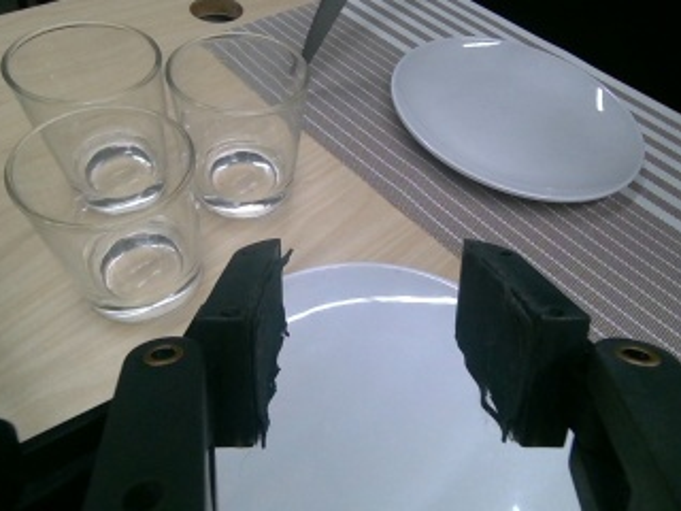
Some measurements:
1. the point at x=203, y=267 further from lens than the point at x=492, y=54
No
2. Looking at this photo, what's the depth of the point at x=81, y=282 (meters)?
0.206
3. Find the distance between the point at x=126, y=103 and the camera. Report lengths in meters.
0.218
